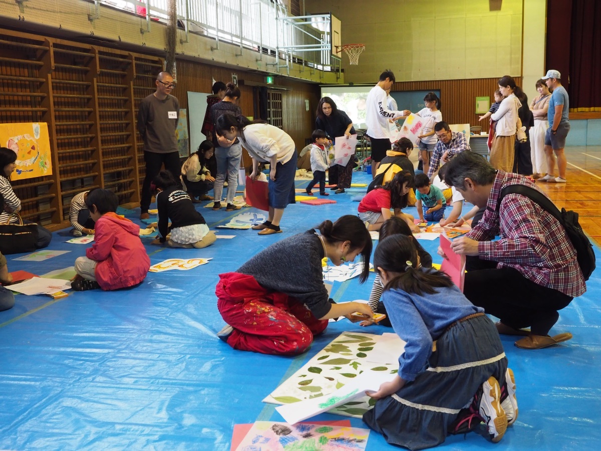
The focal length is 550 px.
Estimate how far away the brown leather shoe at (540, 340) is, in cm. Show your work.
Edge pixels: (515, 341), (571, 338)
Physical size across the view ≈ 26.7 cm
Size in pixels = sqrt((571 - 515)^2 + (341 - 338)^2) = 56 px
Depth = focal length * physical size / size in pixels = 550 * 26.7 / 56 = 262.2 cm
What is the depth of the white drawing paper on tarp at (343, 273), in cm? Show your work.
Edge pixels: (322, 274), (362, 270)
Physical size across the view ≈ 29.2 cm
Size in pixels = sqrt((362 - 322)^2 + (274 - 270)^2) = 40 px
Depth = focal length * physical size / size in pixels = 550 * 29.2 / 40 = 401.5 cm
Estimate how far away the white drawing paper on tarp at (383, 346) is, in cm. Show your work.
Edge pixels: (366, 360), (405, 342)
Physical size across the view ≈ 20.0 cm
Size in pixels = sqrt((405 - 366)^2 + (360 - 342)^2) = 43 px
Depth = focal length * physical size / size in pixels = 550 * 20.0 / 43 = 255.8 cm
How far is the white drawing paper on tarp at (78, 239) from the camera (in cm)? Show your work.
Edge pixels: (65, 242), (94, 236)
Physical size across the view ≈ 28.0 cm
Size in pixels = sqrt((94 - 65)^2 + (242 - 236)^2) = 30 px
Depth = focal length * physical size / size in pixels = 550 * 28.0 / 30 = 513.3 cm
